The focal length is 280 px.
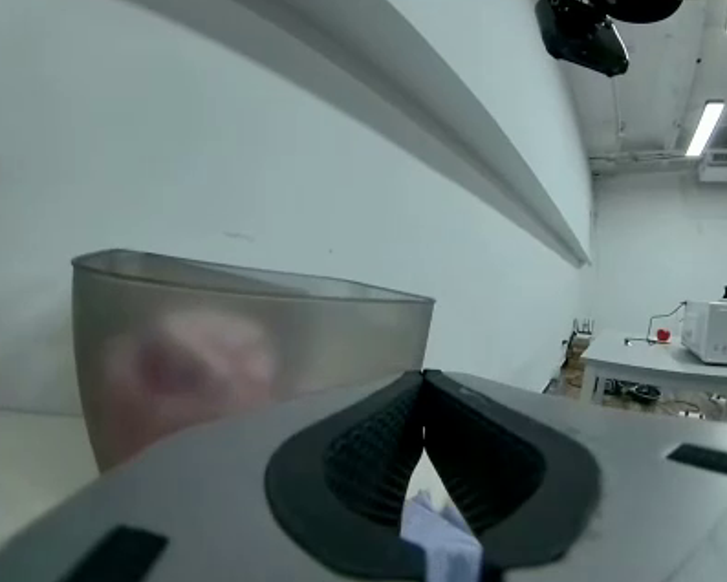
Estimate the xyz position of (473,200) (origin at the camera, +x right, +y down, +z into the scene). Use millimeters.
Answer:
(385, -316, 880)

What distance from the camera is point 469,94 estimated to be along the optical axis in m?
0.519

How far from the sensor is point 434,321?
2.639 feet

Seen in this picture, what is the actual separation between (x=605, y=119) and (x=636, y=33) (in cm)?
122.6

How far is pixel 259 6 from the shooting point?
0.322 metres

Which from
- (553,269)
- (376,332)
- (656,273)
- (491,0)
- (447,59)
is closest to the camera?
(376,332)

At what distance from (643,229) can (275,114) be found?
4751mm

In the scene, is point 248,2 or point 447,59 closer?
point 248,2

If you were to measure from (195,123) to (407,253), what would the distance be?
0.523 metres

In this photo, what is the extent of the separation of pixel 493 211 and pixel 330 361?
1.013 m

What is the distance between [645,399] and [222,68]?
119.37 inches

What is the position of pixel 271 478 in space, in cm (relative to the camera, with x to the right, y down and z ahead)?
(-2.1, 4.1, 5.6)

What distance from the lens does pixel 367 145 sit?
542mm

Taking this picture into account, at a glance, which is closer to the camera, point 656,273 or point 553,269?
point 553,269

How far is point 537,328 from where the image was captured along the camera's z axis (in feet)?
5.671

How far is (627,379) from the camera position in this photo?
741 millimetres

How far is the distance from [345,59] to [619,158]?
14.154ft

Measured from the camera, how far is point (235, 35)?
0.321 metres

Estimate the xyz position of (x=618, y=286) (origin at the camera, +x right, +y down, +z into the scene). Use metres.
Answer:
(3.609, 0.097, 2.980)

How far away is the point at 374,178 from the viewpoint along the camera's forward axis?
572 millimetres

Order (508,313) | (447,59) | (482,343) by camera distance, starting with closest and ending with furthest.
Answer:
(447,59) < (482,343) < (508,313)

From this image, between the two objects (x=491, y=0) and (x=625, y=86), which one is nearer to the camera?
(x=491, y=0)

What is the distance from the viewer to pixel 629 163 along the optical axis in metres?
2.547
